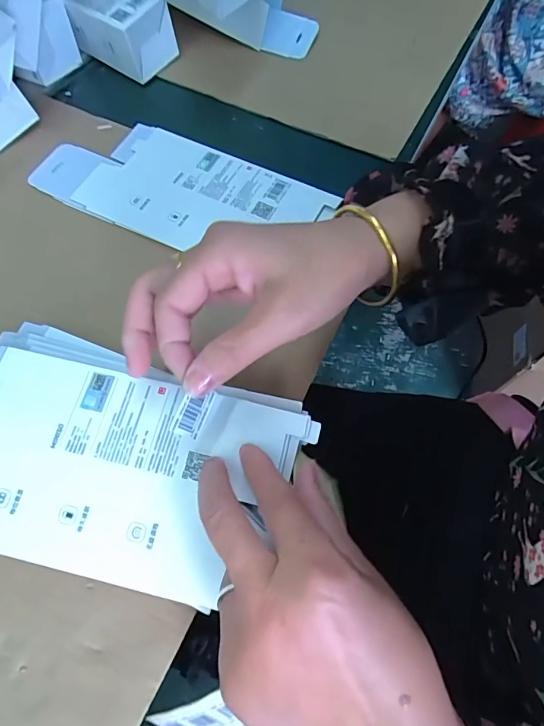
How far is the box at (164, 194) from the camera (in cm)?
41.0
